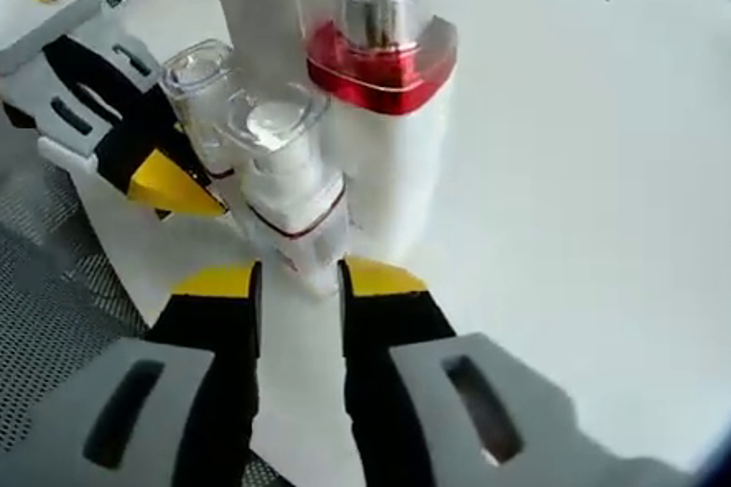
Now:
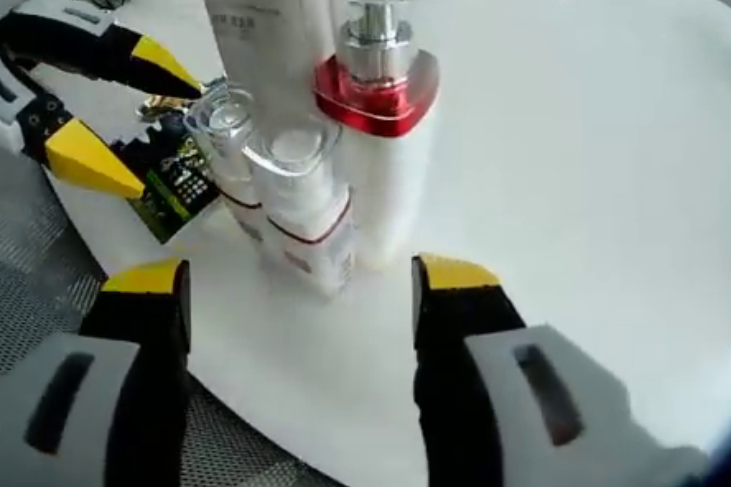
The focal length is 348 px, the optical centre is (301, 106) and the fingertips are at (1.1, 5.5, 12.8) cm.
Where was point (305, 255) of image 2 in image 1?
[287, 250]
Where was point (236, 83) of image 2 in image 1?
[232, 47]
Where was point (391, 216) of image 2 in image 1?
[396, 213]
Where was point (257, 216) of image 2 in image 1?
[237, 198]
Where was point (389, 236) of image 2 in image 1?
[396, 236]
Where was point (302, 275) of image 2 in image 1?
[290, 273]
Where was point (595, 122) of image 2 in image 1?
[624, 133]
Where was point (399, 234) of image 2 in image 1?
[407, 235]
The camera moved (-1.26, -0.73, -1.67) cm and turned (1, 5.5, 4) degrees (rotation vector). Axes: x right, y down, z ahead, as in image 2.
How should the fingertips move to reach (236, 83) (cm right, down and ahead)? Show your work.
In image 1: (232, 47)
Lens distortion: small
With the camera's turn undone = (232, 47) rotated by (-1, -5.5, -4) degrees = (193, 58)
Shift in x = 193 - 236 = -43 px
Pixels from centre = 193 - 301 = -108 px
Depth = (focal length * move right - pixels from centre * move ahead) / shift = (348 * (-1.26) - (-108) * (-1.67)) / (-43) = (-438.48 - 180.36) / (-43) = -618.84 / (-43) = 14.4 cm
Right of the camera = (x - centre x) * depth / focal length = (236 - 301) * 14.4 / 348 = -2.7 cm
Down from the camera = (y - centre y) * depth / focal length = (83 - 106) * 14.4 / 348 = -1.0 cm
From the fingertips = (right, down, depth) - fingertips = (-2.7, -1.0, 14.4) - (1.1, 5.5, 12.8) = (-3.8, -6.5, 1.6) cm
Is that point where the fingertips would close? no
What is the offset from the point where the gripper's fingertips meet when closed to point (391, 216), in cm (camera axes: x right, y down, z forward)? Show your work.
In image 1: (396, 213)
Lens distortion: small
With the camera's turn undone = (396, 213) rotated by (-1, -5.5, -4) degrees = (369, 212)
Shift in x = 369 - 391 = -22 px
Pixels from centre = 369 - 301 = 68 px
Depth = (focal length * move right - pixels from centre * move ahead) / shift = (348 * (-1.26) - 68 * (-1.67)) / (-22) = (-438.48 - (-113.56)) / (-22) = -324.92 / (-22) = 14.8 cm
Right of the camera: about 4.0 cm
Down from the camera: about 4.9 cm
From the fingertips = (right, down, depth) - fingertips = (4.0, 4.9, 14.8) - (1.1, 5.5, 12.8) = (2.9, -0.6, 2.0) cm
Is that point where the fingertips would close? no
